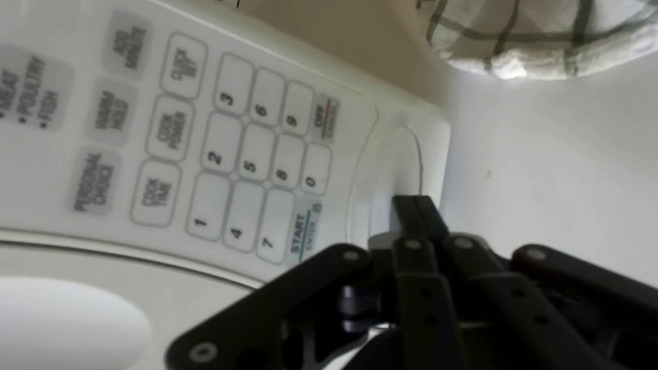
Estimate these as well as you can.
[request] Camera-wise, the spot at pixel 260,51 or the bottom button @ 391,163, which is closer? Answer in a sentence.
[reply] Depth-wise, of the spot at pixel 260,51 and the bottom button @ 391,163, the nearer is the spot at pixel 260,51.
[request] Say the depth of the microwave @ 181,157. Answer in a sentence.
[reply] Along the camera's viewing axis, the microwave @ 181,157 is 0.131 m out.
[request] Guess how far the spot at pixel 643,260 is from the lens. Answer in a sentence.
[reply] The range from the camera to the spot at pixel 643,260 is 0.151 m.
